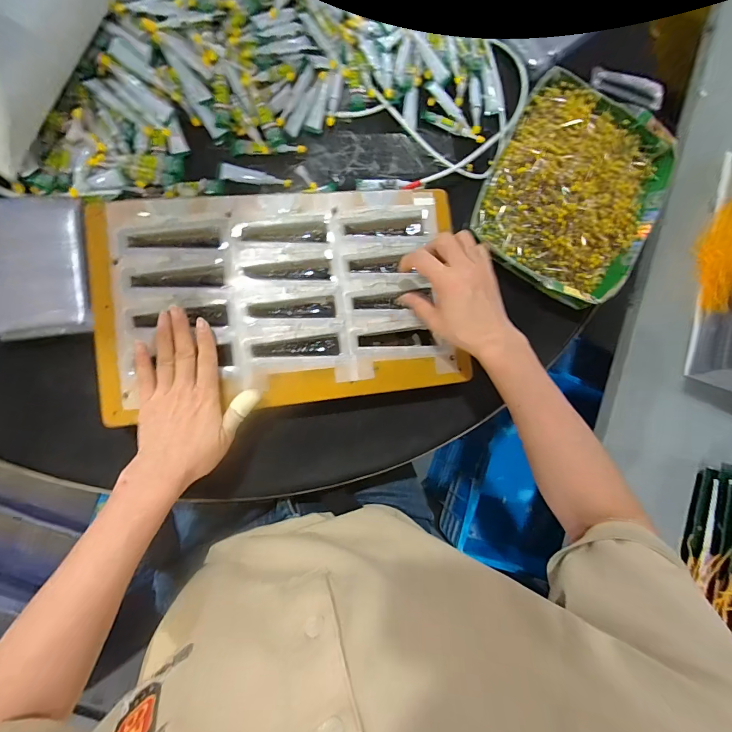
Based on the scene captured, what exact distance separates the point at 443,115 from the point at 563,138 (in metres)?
0.156

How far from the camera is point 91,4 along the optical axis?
40.9 cm

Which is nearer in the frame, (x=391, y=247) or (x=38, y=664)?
(x=38, y=664)

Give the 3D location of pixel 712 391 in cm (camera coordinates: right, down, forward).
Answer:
(50.2, 3.8, 55.8)

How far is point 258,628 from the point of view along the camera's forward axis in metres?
0.216

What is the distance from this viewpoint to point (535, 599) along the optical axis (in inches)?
10.54

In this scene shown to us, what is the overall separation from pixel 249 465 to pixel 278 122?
15.90 inches

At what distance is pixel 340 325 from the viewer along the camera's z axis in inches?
16.53

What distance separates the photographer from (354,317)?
1.394 feet

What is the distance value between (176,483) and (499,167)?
0.514 meters

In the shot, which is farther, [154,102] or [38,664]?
[154,102]

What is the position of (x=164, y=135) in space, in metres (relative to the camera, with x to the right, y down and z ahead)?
(-0.229, -0.262, 0.438)

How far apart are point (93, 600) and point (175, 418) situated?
0.476 ft

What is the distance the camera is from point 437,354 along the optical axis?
1.407ft

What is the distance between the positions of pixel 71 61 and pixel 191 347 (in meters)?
0.337

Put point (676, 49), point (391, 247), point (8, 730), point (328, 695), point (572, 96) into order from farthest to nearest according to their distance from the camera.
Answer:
1. point (676, 49)
2. point (572, 96)
3. point (391, 247)
4. point (8, 730)
5. point (328, 695)

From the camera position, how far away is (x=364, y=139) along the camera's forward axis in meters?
0.486

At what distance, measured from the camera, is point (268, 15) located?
441mm

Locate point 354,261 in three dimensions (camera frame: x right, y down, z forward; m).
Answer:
(-0.013, -0.117, 0.431)

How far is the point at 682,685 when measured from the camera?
0.603 feet

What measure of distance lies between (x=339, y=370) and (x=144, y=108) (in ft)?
1.198

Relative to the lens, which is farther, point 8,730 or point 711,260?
point 711,260

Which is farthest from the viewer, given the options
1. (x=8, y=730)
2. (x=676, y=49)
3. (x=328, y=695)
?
(x=676, y=49)
